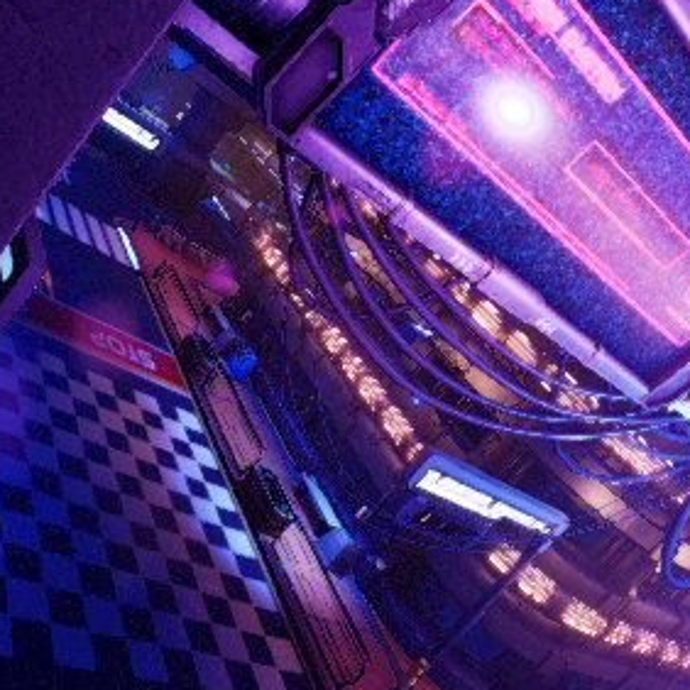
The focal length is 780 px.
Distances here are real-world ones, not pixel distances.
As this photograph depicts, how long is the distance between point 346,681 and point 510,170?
55.3 ft

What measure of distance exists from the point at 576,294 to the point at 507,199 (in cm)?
181

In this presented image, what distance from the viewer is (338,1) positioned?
5.45m

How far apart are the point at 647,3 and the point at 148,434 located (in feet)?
68.2

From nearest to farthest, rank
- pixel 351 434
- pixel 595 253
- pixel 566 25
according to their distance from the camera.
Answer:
pixel 566 25 → pixel 595 253 → pixel 351 434

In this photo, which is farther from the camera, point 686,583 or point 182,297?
point 182,297

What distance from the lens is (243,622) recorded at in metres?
20.6

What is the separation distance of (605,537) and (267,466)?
36.5ft

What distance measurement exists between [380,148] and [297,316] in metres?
27.1

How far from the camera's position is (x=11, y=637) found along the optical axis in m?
15.0

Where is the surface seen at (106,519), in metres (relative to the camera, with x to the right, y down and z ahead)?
(-5.97, 4.19, 19.73)

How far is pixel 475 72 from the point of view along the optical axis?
639cm

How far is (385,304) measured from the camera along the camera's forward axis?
31.0m

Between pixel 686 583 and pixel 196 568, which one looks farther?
pixel 196 568

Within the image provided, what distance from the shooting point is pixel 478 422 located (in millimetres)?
11433

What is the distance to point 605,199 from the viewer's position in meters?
7.91

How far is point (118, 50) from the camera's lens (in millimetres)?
4037

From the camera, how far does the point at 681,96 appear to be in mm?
7279

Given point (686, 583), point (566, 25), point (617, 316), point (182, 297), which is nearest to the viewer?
point (566, 25)

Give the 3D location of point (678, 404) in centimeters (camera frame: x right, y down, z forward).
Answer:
(491, 78, 1228)

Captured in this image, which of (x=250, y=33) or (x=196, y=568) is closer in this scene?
(x=250, y=33)

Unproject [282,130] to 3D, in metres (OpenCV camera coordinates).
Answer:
(-0.51, -1.73, 6.05)

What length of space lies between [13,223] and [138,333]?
26.4 metres
